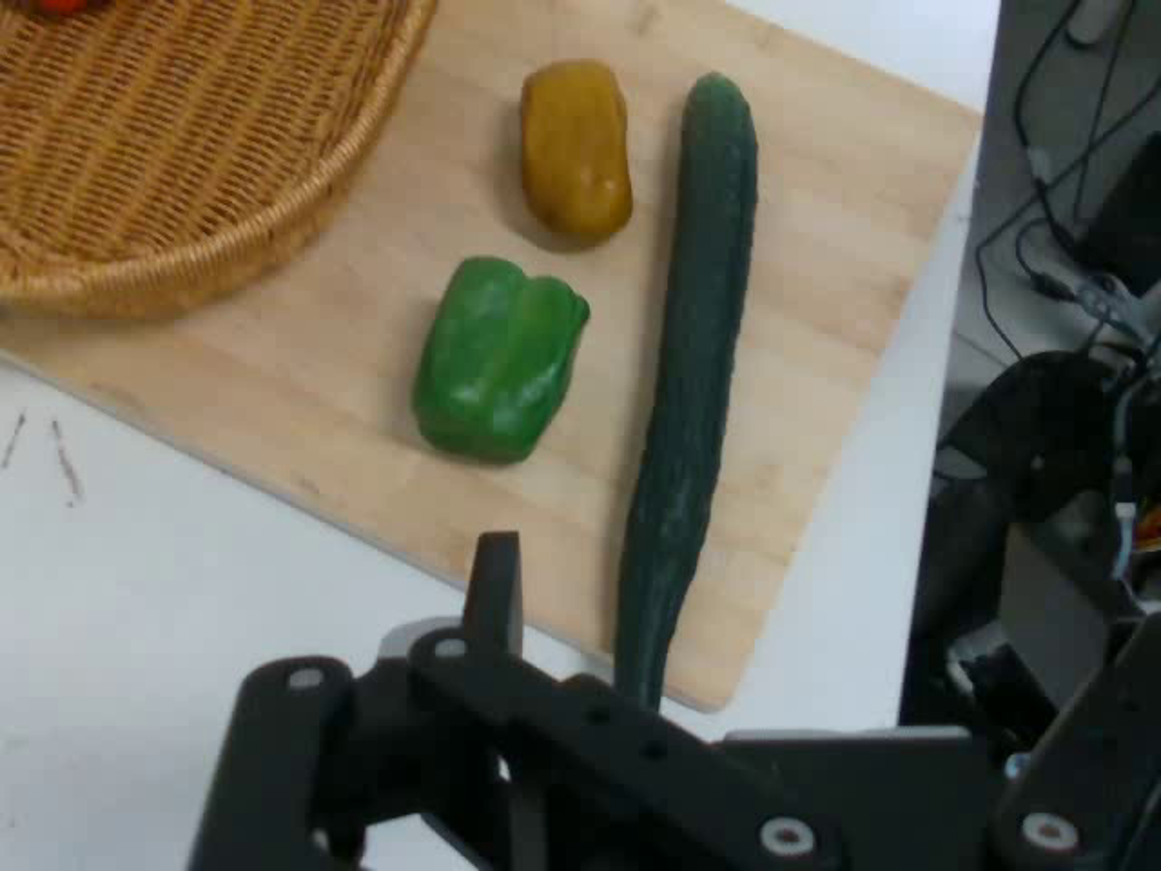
(1) To bring the cucumber horizontally closer to the green pepper at <499, 354>, is moving it leftward in the image the wrong way?
Solution: no
(2) Suppose the green pepper at <499, 354> was accidentally set down in the cucumber's spot. To return it, should it go right or left in this view?
Solution: left
